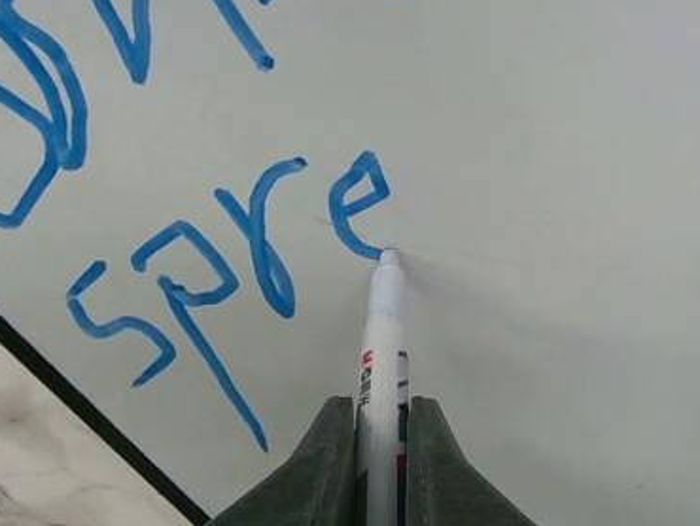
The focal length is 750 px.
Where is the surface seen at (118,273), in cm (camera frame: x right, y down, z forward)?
(-5.6, 0.3, 18.8)

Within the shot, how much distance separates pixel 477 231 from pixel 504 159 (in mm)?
19

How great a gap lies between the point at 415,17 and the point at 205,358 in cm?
10.1

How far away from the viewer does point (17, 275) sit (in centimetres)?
18.7

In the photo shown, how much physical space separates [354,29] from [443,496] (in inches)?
4.23

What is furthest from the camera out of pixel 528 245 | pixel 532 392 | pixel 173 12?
pixel 532 392

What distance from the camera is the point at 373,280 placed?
0.585ft

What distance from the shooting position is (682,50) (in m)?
0.165

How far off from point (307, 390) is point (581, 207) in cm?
8.8

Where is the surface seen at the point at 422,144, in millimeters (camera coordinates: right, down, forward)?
(17, -27, 174)

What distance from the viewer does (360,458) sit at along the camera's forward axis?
10.8cm

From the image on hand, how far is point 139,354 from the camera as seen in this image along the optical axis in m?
0.198

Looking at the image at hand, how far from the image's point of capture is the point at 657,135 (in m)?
0.174

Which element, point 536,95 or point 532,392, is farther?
point 532,392

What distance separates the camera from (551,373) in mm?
205

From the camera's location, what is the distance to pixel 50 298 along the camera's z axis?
0.190m

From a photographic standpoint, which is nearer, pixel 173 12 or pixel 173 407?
pixel 173 12

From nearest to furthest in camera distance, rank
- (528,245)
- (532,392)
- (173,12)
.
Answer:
(173,12)
(528,245)
(532,392)

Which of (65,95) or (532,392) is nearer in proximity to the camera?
(65,95)

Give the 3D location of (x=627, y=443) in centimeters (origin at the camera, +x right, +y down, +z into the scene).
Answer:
(8.5, 5.5, 21.7)

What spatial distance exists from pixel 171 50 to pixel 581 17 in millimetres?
88

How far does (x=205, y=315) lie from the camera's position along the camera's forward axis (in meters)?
0.194

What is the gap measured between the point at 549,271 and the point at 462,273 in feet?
0.075
